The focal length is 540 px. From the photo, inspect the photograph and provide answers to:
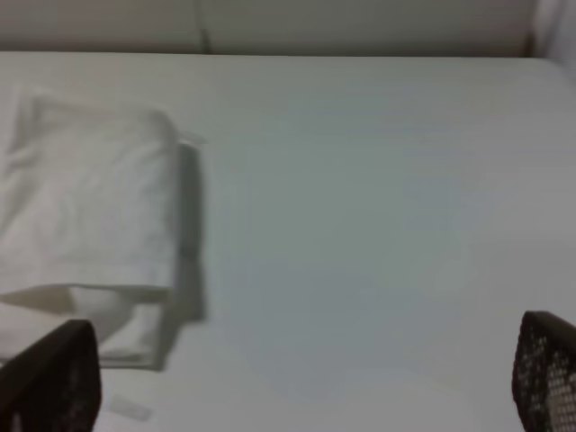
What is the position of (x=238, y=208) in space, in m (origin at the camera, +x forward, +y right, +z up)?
(0.450, -0.040, 0.009)

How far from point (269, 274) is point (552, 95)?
0.394m

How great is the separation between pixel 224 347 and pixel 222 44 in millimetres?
409

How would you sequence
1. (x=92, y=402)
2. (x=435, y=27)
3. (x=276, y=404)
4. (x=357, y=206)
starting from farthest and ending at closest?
(x=435, y=27) > (x=357, y=206) > (x=276, y=404) > (x=92, y=402)

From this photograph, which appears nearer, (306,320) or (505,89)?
(306,320)

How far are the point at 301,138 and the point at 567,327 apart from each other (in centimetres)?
43.4

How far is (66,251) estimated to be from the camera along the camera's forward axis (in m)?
0.402

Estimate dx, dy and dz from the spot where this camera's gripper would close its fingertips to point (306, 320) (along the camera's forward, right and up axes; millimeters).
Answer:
(253, 9, -39)

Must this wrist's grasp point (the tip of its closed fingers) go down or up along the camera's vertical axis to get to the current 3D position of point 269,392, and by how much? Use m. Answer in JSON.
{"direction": "down", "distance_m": 0.075}

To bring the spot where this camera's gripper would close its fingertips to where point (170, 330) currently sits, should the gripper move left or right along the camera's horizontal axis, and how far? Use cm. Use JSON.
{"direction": "left", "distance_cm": 8.1}

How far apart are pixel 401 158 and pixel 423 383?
0.761 feet

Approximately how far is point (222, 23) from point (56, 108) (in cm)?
21.2

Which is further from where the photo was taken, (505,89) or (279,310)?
(505,89)

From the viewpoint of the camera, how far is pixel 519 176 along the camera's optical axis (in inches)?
19.57

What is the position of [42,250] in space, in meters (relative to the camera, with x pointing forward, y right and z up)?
(0.401, -0.178, -0.023)

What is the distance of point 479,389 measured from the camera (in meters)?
0.349

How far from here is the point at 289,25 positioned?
2.053ft

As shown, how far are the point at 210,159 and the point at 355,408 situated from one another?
260mm

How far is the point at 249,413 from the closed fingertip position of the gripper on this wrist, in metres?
0.222

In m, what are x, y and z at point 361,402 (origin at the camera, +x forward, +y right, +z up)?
(0.335, 0.046, -0.113)

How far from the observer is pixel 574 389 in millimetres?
98

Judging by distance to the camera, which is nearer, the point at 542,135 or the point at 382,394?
the point at 382,394

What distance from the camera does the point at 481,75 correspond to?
61.1 cm

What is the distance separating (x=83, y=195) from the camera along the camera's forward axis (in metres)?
0.445

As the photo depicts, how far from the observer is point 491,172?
0.500 meters

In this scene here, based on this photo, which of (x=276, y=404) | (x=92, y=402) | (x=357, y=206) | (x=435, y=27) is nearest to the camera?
(x=92, y=402)

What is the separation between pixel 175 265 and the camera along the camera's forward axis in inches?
15.74
